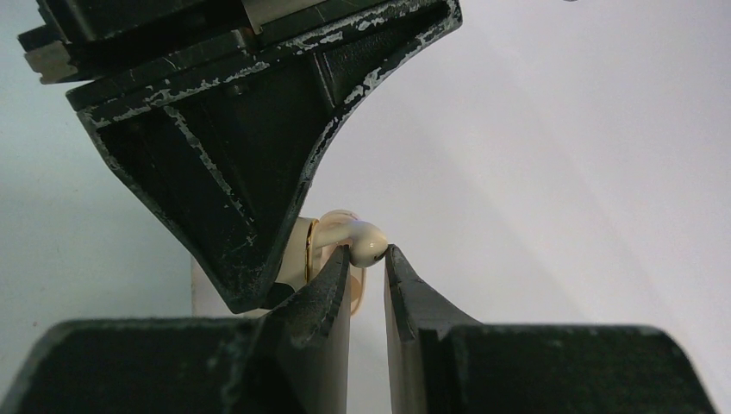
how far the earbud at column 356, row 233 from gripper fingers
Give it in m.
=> about 0.012 m
